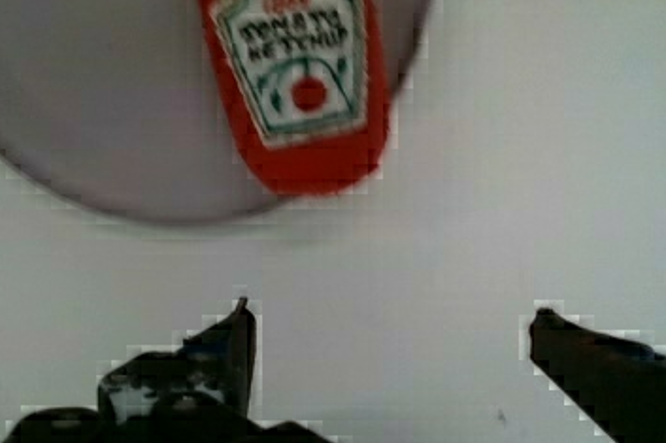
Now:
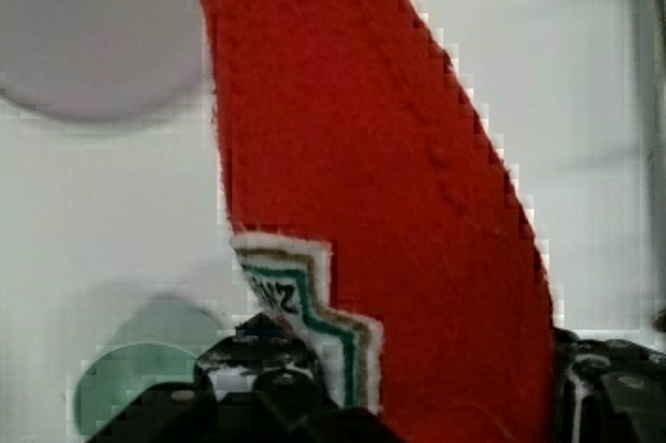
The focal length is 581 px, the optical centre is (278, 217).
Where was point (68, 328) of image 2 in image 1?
out of view
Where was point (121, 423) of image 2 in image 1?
on the gripper
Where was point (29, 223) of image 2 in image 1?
out of view
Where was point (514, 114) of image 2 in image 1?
out of view
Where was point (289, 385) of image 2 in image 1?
on the gripper
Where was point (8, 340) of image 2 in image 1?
out of view
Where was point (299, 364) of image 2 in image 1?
on the gripper
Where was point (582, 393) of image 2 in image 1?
on the gripper
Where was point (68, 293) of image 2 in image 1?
out of view
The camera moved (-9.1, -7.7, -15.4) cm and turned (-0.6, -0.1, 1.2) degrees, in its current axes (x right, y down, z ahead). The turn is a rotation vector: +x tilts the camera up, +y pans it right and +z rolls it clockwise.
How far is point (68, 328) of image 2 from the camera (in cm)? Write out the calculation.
In image 1: out of view, so can't triangulate
Depth by eye ≈ 42.8 cm
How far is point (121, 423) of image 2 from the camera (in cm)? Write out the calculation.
In image 1: it moves with the camera, so can't triangulate
Depth by eye ≈ 9.5 cm
